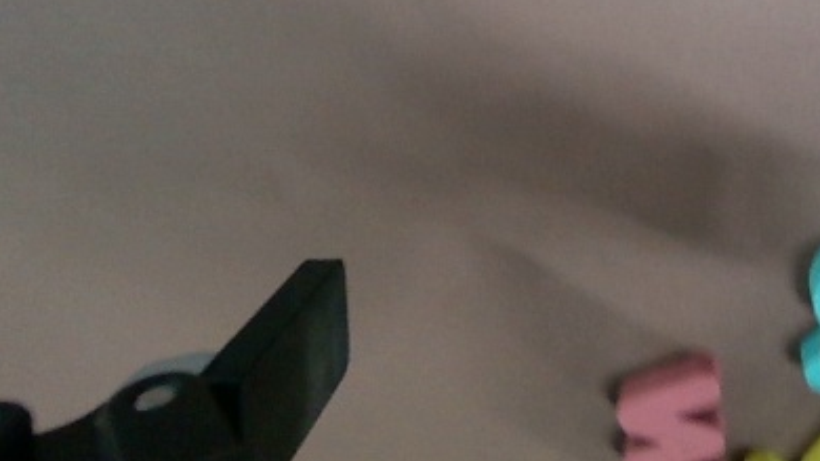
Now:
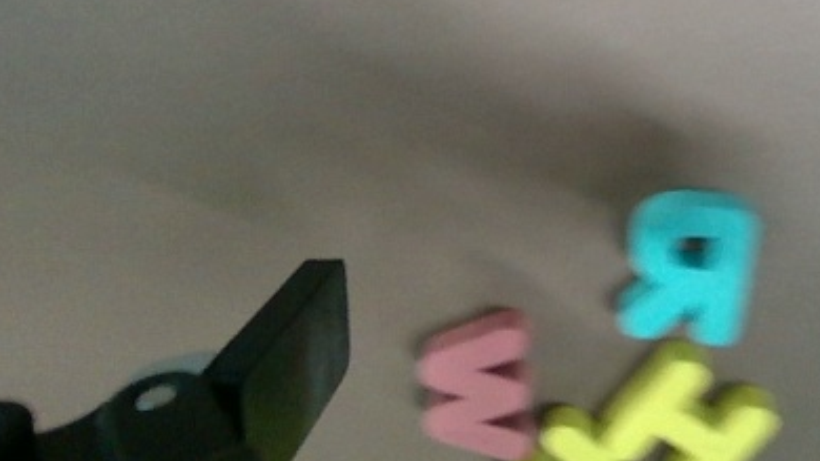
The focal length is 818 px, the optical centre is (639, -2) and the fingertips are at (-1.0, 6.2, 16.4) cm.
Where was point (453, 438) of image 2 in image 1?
out of view
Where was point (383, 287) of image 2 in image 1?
[576, 333]
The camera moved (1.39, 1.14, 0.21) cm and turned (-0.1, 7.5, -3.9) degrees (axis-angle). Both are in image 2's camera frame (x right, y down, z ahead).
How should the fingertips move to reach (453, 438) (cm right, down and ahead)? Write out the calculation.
In image 1: out of view, so can't triangulate
Depth by eye: about 18.8 cm
Right of the camera = (x - centre x) * depth / focal length = (453 - 639) * 18.8 / 818 = -4.3 cm
Down from the camera = (y - centre y) * depth / focal length = (438 - (-2)) * 18.8 / 818 = 10.1 cm
Offset = (right, down, depth) - fingertips = (-4.3, 10.1, 18.8) - (-1.0, 6.2, 16.4) = (-3.3, 3.9, 2.4) cm
Would closing now pinch that exact spot? no
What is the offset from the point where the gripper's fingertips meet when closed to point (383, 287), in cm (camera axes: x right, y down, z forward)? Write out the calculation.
In image 1: (576, 333)
Lens distortion: small
Without the rotation = (576, 333) rotated by (0.1, -7.5, 3.9) degrees = (443, 329)
Parallax in x = 443 - 383 = 60 px
Pixels from centre = 443 - 639 = -196 px
Depth = (focal length * move right - pixels from centre * move ahead) / parallax = (818 * 1.39 - (-196) * 0.21) / 60 = (1137.02 - (-41.16)) / 60 = 1178.18 / 60 = 19.6 cm
Right of the camera = (x - centre x) * depth / focal length = (383 - 639) * 19.6 / 818 = -6.1 cm
Down from the camera = (y - centre y) * depth / focal length = (287 - (-2)) * 19.6 / 818 = 6.9 cm
Offset = (right, down, depth) - fingertips = (-6.1, 6.9, 19.6) - (-1.0, 6.2, 16.4) = (-5.1, 0.7, 3.2) cm
Would closing now pinch that exact spot? no
